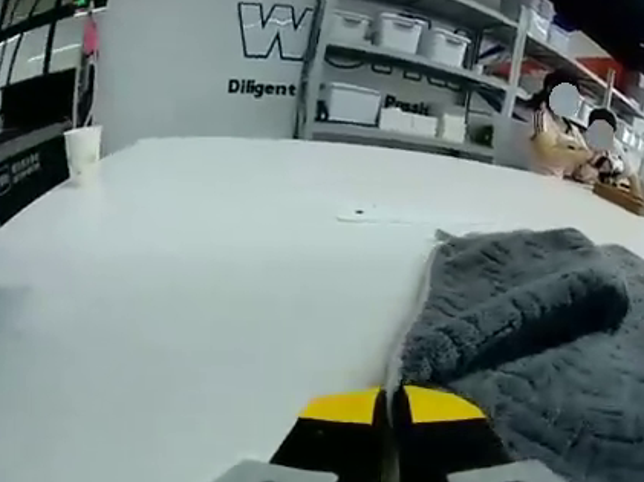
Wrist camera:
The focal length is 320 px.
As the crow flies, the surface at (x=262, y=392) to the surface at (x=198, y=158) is 22 in.
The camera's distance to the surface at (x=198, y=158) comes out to 23 in.
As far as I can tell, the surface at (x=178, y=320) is 7 in from the camera.
